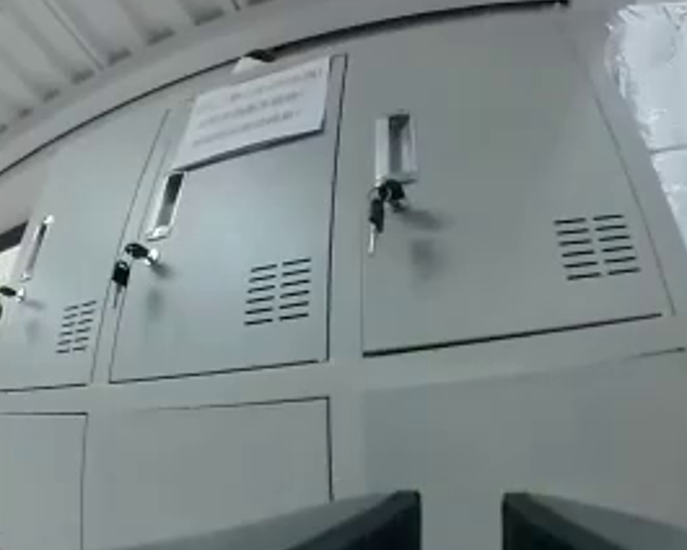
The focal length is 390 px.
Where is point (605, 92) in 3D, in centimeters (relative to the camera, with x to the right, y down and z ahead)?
(27.7, -21.4, 35.3)

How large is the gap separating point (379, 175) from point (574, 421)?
29.1 cm

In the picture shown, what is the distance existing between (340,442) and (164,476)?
0.18 meters

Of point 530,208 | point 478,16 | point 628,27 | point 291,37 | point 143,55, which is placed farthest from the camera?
point 143,55

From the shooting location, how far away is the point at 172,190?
1.666ft

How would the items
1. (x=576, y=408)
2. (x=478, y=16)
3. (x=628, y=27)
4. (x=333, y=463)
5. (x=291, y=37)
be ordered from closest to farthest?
1. (x=576, y=408)
2. (x=333, y=463)
3. (x=628, y=27)
4. (x=478, y=16)
5. (x=291, y=37)

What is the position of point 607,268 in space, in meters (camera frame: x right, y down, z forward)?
(0.215, -0.009, 0.274)

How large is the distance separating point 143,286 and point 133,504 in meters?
0.23

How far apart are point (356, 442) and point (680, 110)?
55.6 centimetres

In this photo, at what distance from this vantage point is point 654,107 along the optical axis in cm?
38.7

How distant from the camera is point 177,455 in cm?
34.4

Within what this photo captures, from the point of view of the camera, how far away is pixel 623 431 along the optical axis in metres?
0.22

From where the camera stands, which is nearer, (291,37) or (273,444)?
(273,444)

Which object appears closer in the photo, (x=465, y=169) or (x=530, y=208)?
(x=530, y=208)

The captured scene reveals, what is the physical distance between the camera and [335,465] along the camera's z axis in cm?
28.8

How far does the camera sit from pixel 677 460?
193mm

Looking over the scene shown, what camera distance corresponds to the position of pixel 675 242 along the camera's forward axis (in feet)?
0.85

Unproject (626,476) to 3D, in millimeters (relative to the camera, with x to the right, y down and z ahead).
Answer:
(191, 143, 205)

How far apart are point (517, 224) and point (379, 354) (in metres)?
0.17

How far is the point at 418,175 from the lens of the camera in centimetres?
38.0

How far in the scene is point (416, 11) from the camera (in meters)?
1.27

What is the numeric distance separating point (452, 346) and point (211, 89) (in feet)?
1.76

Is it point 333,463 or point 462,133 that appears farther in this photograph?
point 462,133
